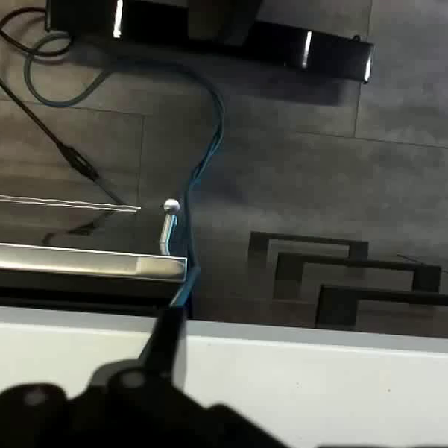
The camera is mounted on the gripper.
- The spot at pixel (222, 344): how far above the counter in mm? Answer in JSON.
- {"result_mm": 0}
